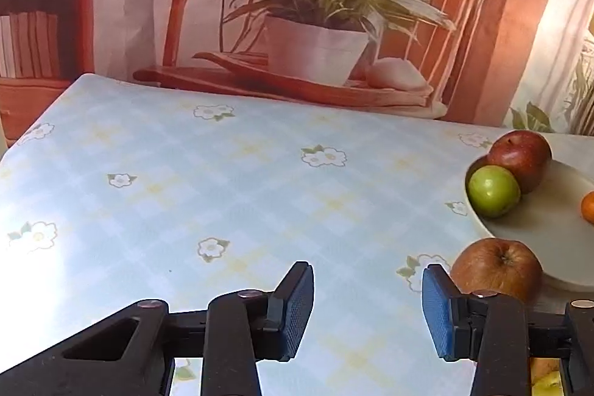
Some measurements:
**Which image half, right or left, should the arm drop a lid in so it is on the other side from the green apple @ (494, 189)?**
left

**Was the camera aimed too far right to have the green apple @ (494, 189) centred?**
no

**If this photo were cropped to just its right half, would most of the cream plate @ (582, 258) survive the crop?**
yes

**Which vertical rule-of-thirds line is the large russet-brown apple @ (524, 153) farther from: right or left?**
left

